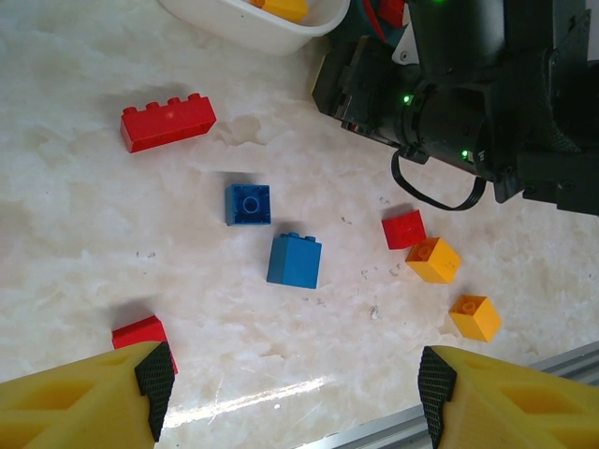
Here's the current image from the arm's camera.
[request] To bring the yellow lego seen at 433,259 to the white tub seen at 240,22, should the robot move it toward the left or the right side of the image?
[reply] Left.
[request] Image-space vertical direction needed to move the white tub seen at 240,22 onto the yellow lego seen at 433,259: up or down?
[reply] Down.
